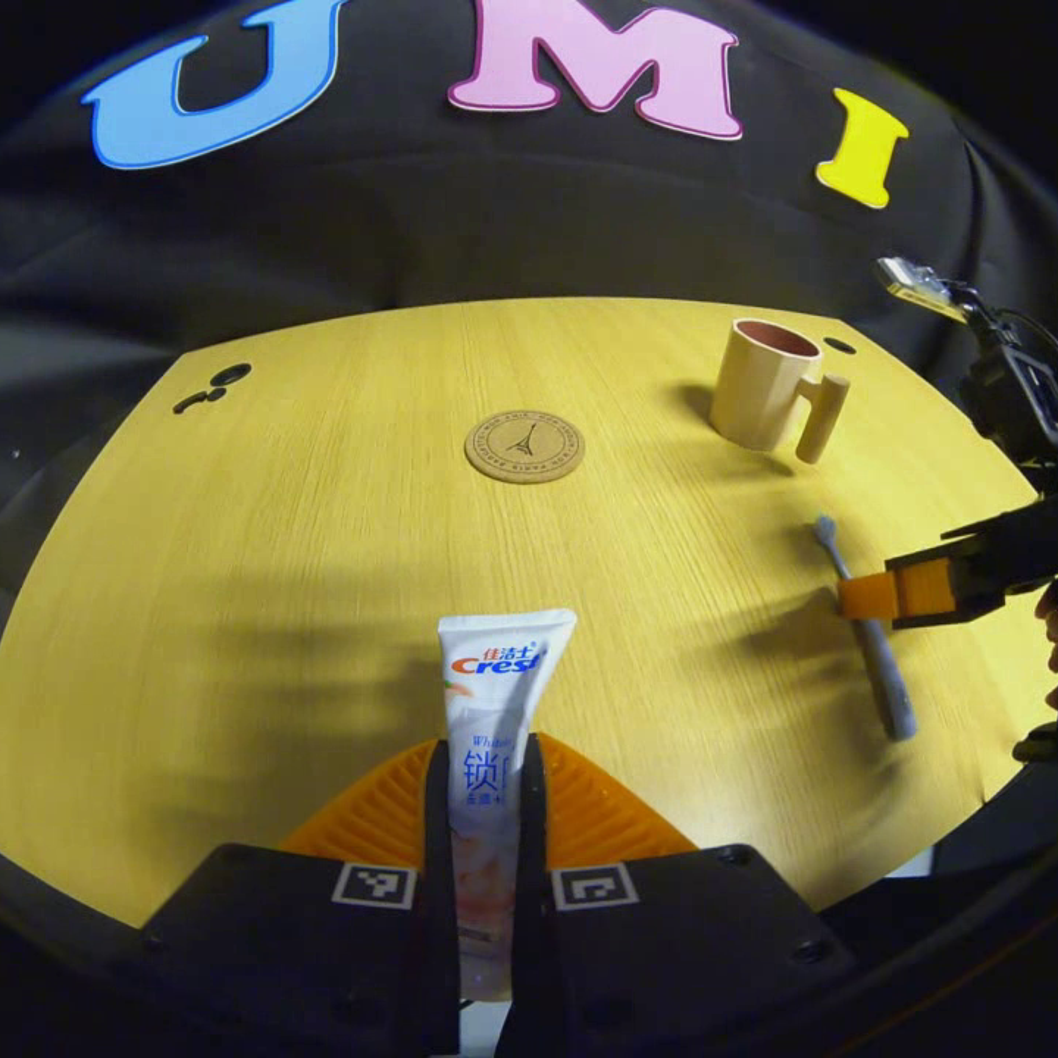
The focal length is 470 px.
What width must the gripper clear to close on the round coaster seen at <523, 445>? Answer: 9.3 centimetres.
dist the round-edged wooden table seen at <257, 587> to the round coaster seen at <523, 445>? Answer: 22.5 centimetres.
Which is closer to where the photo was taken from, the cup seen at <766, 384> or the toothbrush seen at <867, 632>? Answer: The toothbrush.
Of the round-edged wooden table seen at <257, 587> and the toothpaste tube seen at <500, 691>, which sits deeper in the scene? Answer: The round-edged wooden table.
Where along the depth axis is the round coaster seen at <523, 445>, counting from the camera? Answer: 35.5 centimetres.
